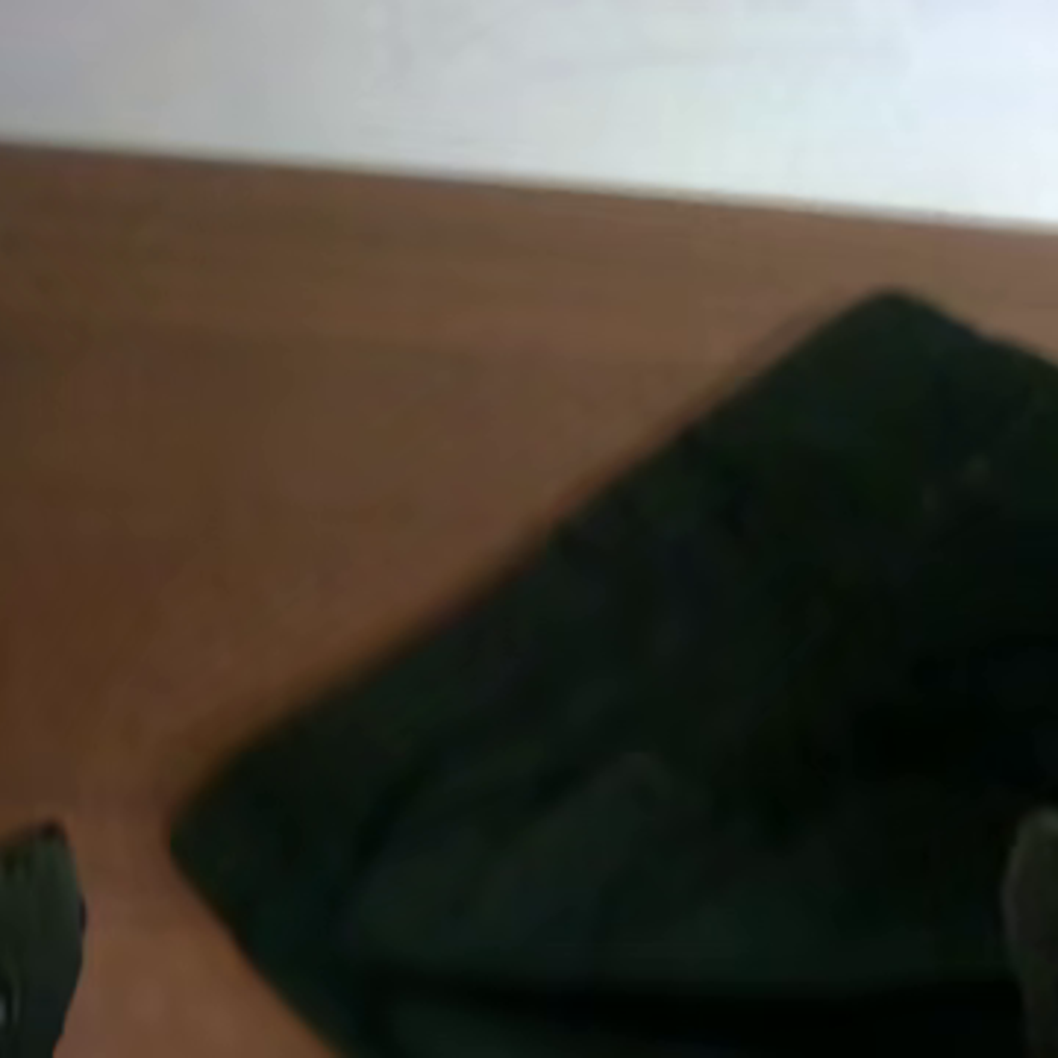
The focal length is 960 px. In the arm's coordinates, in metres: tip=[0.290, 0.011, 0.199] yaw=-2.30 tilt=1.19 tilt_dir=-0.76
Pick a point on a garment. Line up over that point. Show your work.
Garment: pixel (871, 677)
Going straight down, the gripper lands: below the picture
Offset right in the picture ~ 0.143 m
Offset up in the picture ~ 0.168 m
Picture right, in the arm's axes = (cos(yaw), sin(yaw)) = (cos(-2.30), sin(-2.30)) = (-0.666, -0.746)
Picture up, in the arm's axes = (-sin(yaw), cos(yaw)) = (0.746, -0.666)
Move = offset right * picture right + offset up * picture up = 0.143 * (-0.666, -0.746) + 0.168 * (0.746, -0.666) = (0.030, -0.219) m
Goal = tip + move = (0.290, 0.011) + (0.030, -0.219) = (0.320, -0.208) m
Distance to move = sqrt(0.030**2 + (-0.219)**2) = 0.221 m
Lined up already (within 0.02 m)? 0.221 >= 0.02, so no
